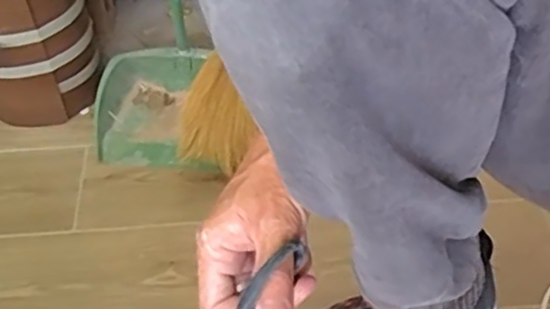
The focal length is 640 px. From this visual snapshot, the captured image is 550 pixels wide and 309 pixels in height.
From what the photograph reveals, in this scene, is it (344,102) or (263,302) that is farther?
(263,302)

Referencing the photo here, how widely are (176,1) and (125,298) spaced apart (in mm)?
561

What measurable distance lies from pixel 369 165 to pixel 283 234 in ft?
0.420

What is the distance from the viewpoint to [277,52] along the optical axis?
196 millimetres

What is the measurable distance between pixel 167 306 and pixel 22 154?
475 millimetres

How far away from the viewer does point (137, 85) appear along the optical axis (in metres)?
1.359

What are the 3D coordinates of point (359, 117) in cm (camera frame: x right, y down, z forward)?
(2.9, -1.3, 22.0)

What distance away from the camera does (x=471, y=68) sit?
0.716 feet

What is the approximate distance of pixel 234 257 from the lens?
0.379 m

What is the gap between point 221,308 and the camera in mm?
378

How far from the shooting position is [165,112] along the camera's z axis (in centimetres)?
133.1

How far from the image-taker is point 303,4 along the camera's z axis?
6.99 inches

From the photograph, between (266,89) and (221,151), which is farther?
(221,151)

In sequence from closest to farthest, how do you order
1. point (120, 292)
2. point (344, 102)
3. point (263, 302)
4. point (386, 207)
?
point (344, 102) < point (386, 207) < point (263, 302) < point (120, 292)

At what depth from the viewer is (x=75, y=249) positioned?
3.605 ft

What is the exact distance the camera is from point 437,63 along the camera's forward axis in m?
0.207

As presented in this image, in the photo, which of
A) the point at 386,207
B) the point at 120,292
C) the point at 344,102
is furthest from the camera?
the point at 120,292

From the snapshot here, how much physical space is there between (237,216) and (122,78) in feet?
3.325

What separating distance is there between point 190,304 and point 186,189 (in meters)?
0.237

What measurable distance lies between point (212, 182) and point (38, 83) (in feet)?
1.260

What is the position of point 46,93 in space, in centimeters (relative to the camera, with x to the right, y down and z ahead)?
(-44.8, -11.8, 124.3)

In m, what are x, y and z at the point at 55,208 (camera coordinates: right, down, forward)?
(-0.402, 0.100, 1.157)
